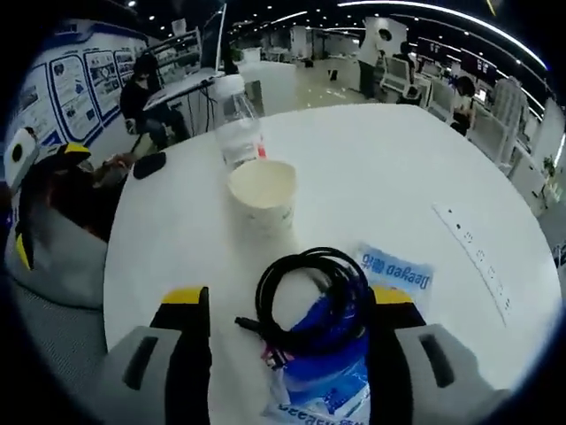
Identify the one closer to the camera: point [279, 67] or point [420, 80].
point [279, 67]
Identify the one closer to the camera: point [187, 123] or point [325, 91].
point [187, 123]
Identify the one closer to the camera: point [345, 203] or point [159, 118].
point [345, 203]
